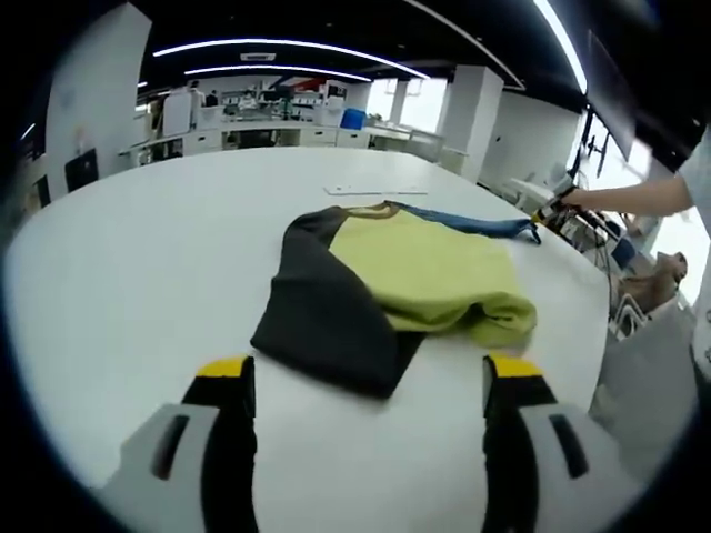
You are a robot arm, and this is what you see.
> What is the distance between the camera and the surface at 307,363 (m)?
I'd estimate 0.163m.
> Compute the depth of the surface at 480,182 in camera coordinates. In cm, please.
Roughly 494.8cm.
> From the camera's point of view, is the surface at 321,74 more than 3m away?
yes
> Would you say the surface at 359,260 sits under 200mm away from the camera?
no
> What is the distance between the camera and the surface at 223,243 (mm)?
Approximately 283mm.
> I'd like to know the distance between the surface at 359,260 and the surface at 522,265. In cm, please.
I'd say 33.2cm.
